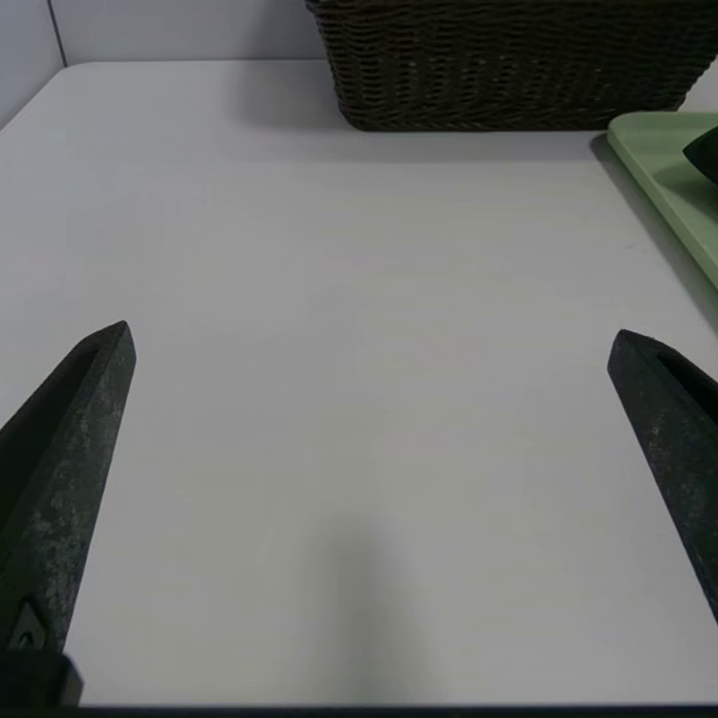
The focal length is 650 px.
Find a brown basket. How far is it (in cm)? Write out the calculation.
Position in the image: (443, 63)
Endpoints: (330, 65), (708, 65)
Size in pixels = 708 - 330 = 378 px
Actual size ≈ 24.3 cm
Depth = focal length × actual size / size in pixels = 650 × 24.3 / 378 = 41.8 cm
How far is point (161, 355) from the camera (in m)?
0.275
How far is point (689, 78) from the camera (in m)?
0.416
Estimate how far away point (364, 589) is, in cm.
19.4
